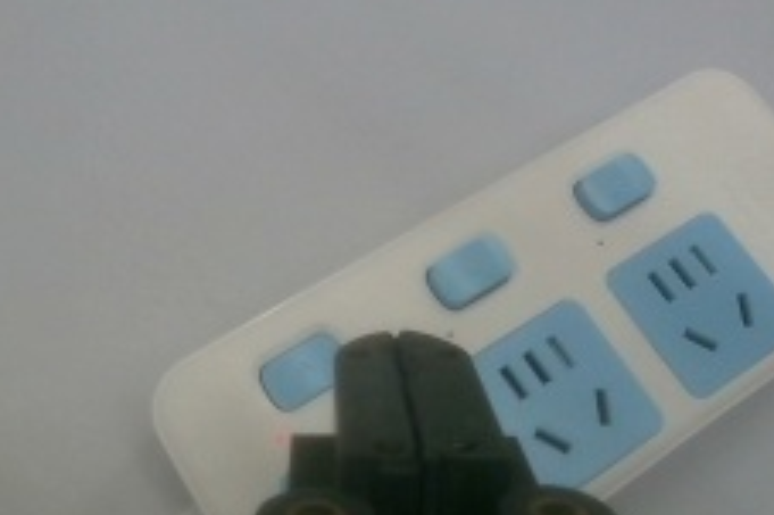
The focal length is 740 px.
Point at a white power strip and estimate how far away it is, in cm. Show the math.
Pixel: (659, 264)
Opposite edges: (447, 213), (605, 492)
Span in pixels = sqrt((605 - 447)^2 + (492 - 213)^2) = 321 px
True span: about 6.9 cm
Depth = focal length * true span / span in pixels = 740 * 6.9 / 321 = 15.9 cm
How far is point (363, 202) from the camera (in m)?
0.200
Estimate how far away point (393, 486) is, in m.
0.081
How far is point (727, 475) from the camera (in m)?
0.184
